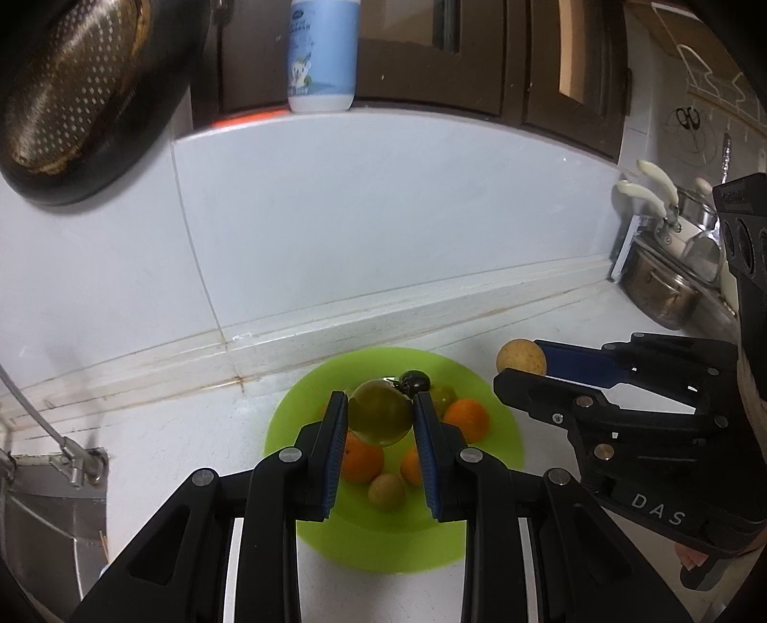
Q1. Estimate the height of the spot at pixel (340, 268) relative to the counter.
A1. 0.101 m

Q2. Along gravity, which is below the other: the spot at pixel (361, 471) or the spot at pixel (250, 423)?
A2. the spot at pixel (250, 423)

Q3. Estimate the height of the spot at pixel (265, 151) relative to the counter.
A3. 0.222 m

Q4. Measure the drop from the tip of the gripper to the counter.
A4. 0.132 m

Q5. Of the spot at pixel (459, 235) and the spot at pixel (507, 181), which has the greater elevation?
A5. the spot at pixel (507, 181)

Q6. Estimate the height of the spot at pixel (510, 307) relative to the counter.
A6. 0.000 m

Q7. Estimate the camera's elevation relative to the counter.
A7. 0.242 m

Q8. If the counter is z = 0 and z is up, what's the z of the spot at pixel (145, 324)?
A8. 0.092 m

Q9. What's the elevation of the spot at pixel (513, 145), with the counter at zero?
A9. 0.232 m

